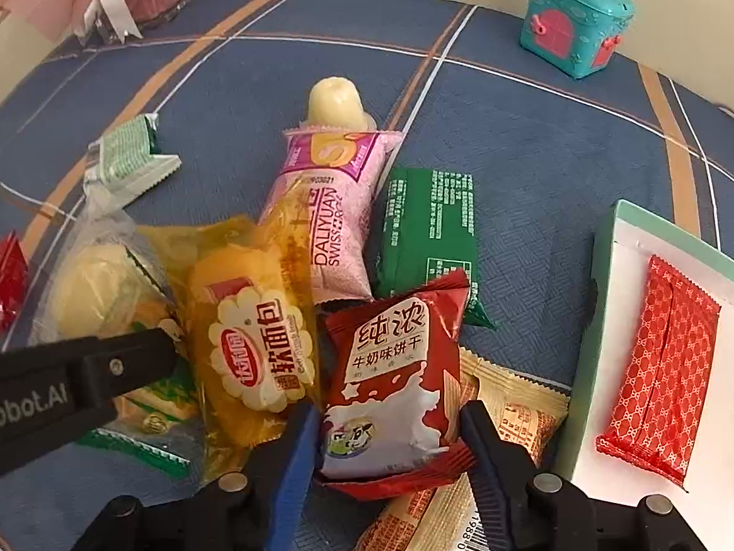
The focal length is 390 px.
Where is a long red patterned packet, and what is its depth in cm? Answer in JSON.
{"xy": [659, 404], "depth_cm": 14.4}
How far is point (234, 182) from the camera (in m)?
0.21
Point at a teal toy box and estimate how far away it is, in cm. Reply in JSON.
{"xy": [575, 20], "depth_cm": 21.9}
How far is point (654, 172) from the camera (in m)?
0.22
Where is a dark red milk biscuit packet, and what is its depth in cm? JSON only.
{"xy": [394, 393], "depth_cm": 11.3}
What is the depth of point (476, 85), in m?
0.24
